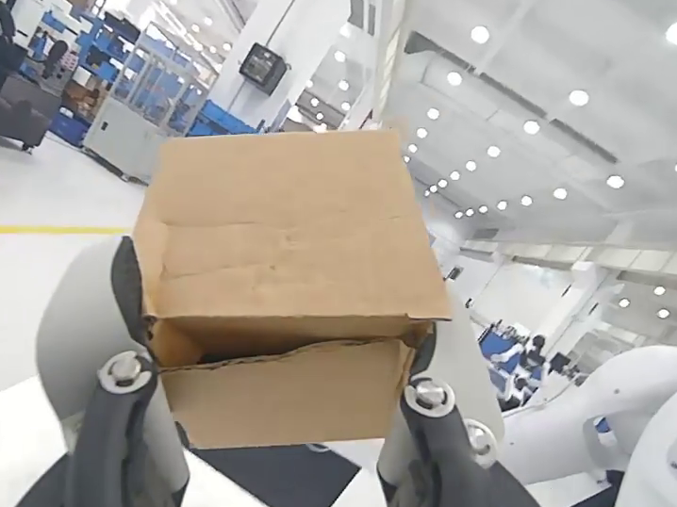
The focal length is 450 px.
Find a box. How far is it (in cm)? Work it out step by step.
Location: (296, 289)
Edge pixels: (143, 298), (440, 276)
Size in the image = √((440 - 143)² + (298 - 276)²) = 298 px
Physical size ≈ 7.3 cm
Depth = focal length · physical size / size in the image = 450 · 7.3 / 298 = 11.0 cm
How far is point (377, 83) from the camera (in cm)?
838.8
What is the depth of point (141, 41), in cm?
636.8
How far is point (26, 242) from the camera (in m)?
2.85
